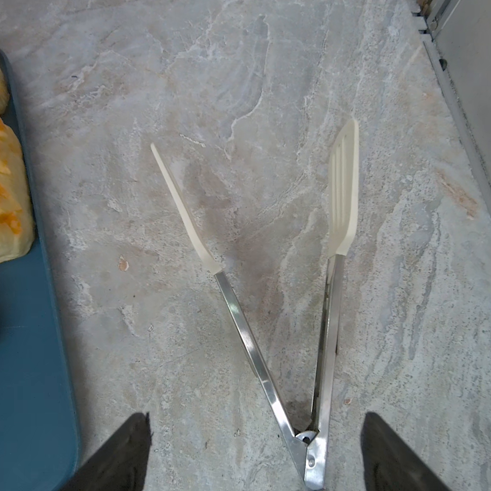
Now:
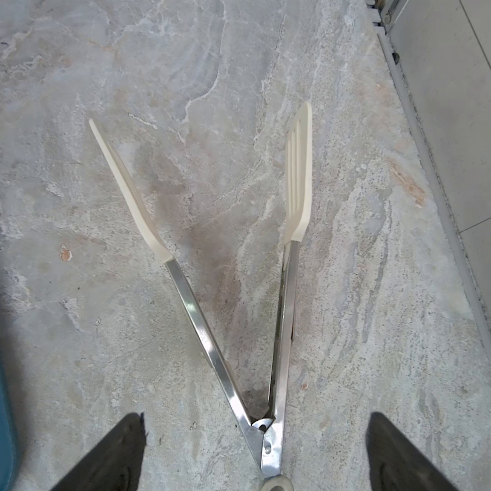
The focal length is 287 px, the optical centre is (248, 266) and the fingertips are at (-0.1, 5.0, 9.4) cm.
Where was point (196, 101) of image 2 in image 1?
[241, 120]
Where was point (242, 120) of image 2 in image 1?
[285, 136]
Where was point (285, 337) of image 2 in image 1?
[329, 349]
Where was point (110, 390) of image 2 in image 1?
[161, 392]
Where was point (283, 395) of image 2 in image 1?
[327, 409]
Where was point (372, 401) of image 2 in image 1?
[420, 421]
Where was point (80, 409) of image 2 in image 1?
[134, 408]
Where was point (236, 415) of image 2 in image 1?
[280, 425]
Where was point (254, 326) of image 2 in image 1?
[296, 338]
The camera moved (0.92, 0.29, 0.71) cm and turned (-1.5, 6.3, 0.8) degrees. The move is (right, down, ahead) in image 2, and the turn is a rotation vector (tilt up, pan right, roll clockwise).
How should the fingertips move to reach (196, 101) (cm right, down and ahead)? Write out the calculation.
Match in image 1: (241, 120)
Lens distortion: small
With the camera's turn undone = (241, 120) rotated by (1.5, -6.3, -0.8) degrees = (207, 109)
Shift in x = 207 - 196 = 11 px
Pixels from centre = 207 - 248 = -41 px
Depth = (focal length * move right - pixels from centre * move ahead) / shift = (287 * 0.92 - (-41) * 0.71) / 11 = (264.04 - (-29.11)) / 11 = 293.15 / 11 = 26.6 cm
Right of the camera ≈ -4.8 cm
Down from the camera ≈ -14.3 cm
From the fingertips = (right, down, depth) - fingertips = (-4.8, -14.3, 26.6) - (-0.1, 5.0, 9.4) = (-4.7, -19.3, 17.2) cm
Would the fingertips close on that exact spot? no
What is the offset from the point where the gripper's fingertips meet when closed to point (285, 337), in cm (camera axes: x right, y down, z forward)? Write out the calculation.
Match in image 1: (329, 349)
Lens distortion: small, but non-square pixels can throw off triangulation
Estimated depth ≈ 20.6 cm
Right of the camera ≈ 2.7 cm
Down from the camera ≈ 4.7 cm
From the fingertips = (right, down, depth) - fingertips = (2.7, 4.7, 20.6) - (-0.1, 5.0, 9.4) = (2.8, -0.3, 11.2) cm
Would the fingertips close on that exact spot? no
